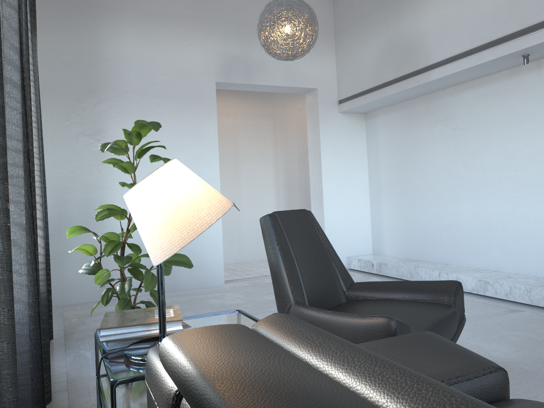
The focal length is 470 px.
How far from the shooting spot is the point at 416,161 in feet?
16.5

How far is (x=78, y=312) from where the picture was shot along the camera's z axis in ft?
12.9

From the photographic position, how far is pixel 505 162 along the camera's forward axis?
4.05 m

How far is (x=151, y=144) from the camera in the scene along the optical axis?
474 centimetres

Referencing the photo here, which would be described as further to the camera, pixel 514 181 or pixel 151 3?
pixel 151 3

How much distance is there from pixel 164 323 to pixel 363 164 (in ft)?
15.1

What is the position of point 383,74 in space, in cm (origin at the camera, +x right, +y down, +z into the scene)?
(116, -115, 489)

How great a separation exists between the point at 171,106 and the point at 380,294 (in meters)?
3.26

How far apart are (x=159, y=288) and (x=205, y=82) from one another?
3810 millimetres

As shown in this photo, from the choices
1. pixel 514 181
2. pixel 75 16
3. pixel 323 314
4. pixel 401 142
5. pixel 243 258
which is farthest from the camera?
pixel 243 258

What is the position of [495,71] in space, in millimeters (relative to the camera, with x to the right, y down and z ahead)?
(1931, -980, 4060)

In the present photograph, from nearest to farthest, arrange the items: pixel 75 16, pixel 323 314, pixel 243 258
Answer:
1. pixel 323 314
2. pixel 75 16
3. pixel 243 258

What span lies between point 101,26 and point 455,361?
4.45m

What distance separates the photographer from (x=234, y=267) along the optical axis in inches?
247

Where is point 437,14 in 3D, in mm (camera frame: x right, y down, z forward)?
(1473, -1522, 4190)

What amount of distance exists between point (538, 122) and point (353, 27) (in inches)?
93.6

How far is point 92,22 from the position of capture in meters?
4.57

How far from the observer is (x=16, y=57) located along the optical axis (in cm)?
102

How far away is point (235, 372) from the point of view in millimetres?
723

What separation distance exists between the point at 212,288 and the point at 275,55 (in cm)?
240

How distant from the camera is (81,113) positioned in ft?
14.7

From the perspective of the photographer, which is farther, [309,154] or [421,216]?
[309,154]
